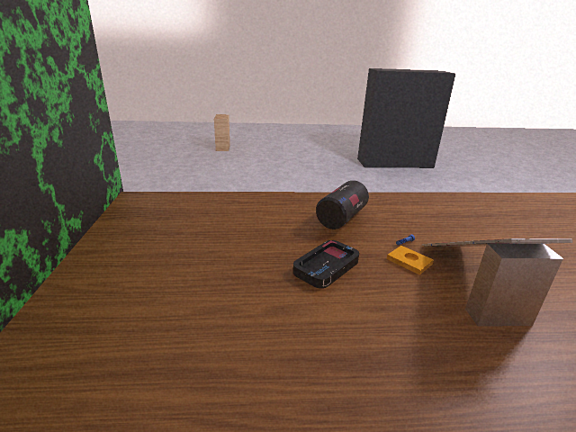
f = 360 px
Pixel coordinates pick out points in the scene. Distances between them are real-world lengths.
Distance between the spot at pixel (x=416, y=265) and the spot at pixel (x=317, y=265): 16 cm
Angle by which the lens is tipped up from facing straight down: 63°
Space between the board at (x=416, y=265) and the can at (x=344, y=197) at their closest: 10 cm
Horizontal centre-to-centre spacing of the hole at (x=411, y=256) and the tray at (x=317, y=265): 15 cm
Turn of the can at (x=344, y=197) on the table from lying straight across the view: 57°
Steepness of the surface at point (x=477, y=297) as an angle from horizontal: 90°
